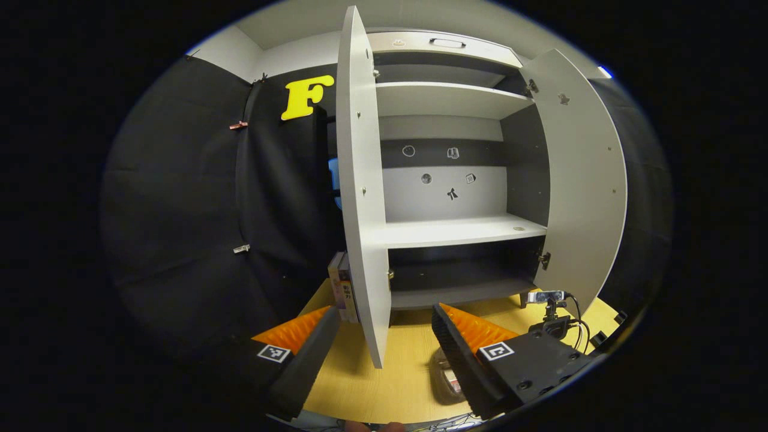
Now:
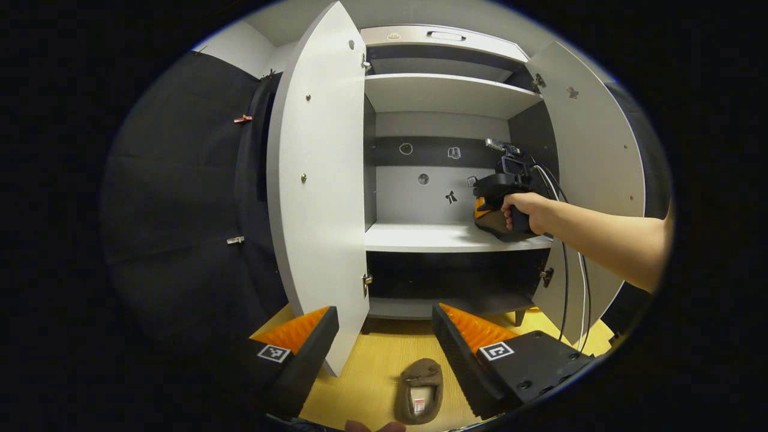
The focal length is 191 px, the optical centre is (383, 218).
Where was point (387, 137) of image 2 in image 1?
[390, 140]
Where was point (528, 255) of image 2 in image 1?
[525, 242]
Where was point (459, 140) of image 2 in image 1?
[456, 141]
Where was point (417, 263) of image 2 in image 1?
[425, 257]
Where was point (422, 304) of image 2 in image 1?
[434, 294]
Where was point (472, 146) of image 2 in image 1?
[469, 146]
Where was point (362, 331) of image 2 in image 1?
[389, 323]
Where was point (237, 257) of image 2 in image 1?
[245, 265]
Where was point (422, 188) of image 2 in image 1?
[425, 187]
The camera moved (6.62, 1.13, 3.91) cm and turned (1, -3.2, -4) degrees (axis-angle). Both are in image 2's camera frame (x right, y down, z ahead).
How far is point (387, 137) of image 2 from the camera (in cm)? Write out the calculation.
In image 1: (390, 140)
Lens distortion: too large to triangulate
Depth by eye ≈ 60.3 cm
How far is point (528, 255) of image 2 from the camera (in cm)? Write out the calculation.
In image 1: (525, 242)
Lens distortion: too large to triangulate
Depth by eye ≈ 43.1 cm
